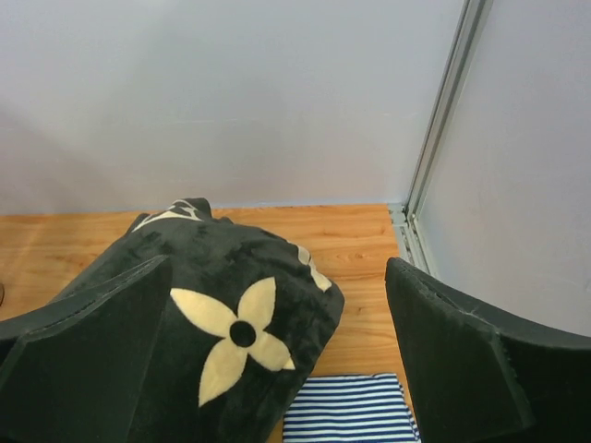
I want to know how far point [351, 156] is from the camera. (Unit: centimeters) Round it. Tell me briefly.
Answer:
Measured from the camera, point [351, 156] is 77 centimeters away.
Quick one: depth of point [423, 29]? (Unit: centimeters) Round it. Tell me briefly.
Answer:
The distance from the camera to point [423, 29] is 58 centimeters.
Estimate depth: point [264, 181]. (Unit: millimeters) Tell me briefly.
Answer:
Point [264, 181] is at a depth of 814 millimeters.
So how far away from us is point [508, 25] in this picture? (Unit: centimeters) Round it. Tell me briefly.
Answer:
In camera coordinates, point [508, 25] has a depth of 49 centimeters.
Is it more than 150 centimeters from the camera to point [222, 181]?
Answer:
No.
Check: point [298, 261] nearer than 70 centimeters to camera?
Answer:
Yes.
